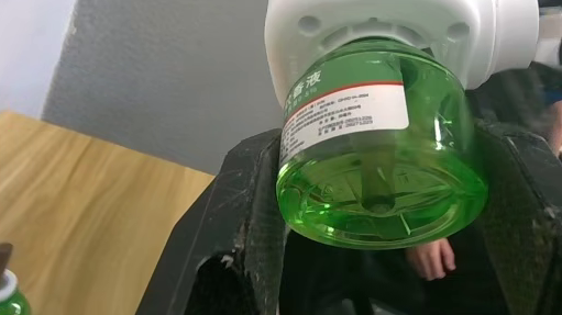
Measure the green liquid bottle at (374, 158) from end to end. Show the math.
True size ≈ 4.7 cm
Edge pixels: (350, 44), (393, 247)
Size in the image = sqrt((393 - 350)^2 + (247 - 44)^2) = 208 px
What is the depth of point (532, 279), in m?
0.068
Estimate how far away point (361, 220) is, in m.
0.094
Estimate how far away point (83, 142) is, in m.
0.457
